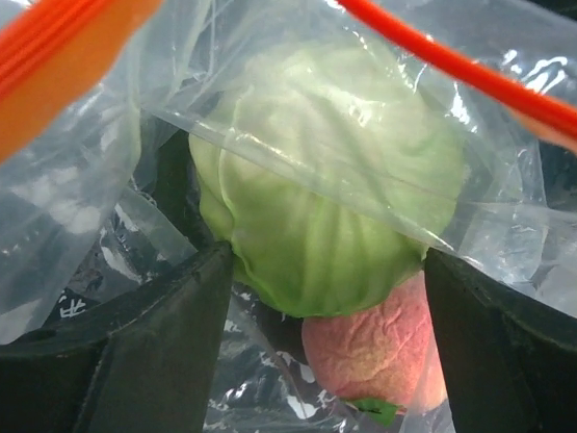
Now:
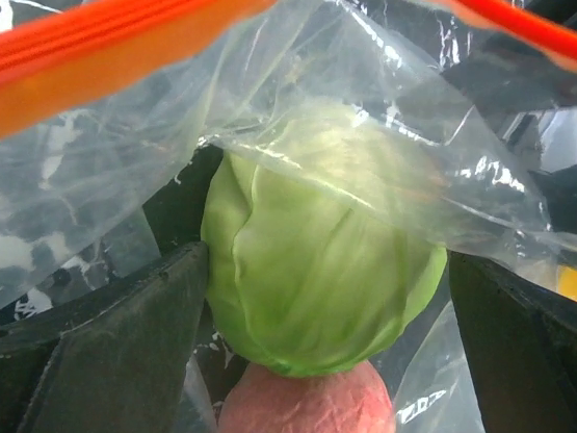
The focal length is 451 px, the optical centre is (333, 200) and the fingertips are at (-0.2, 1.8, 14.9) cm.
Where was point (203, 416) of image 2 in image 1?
[268, 359]
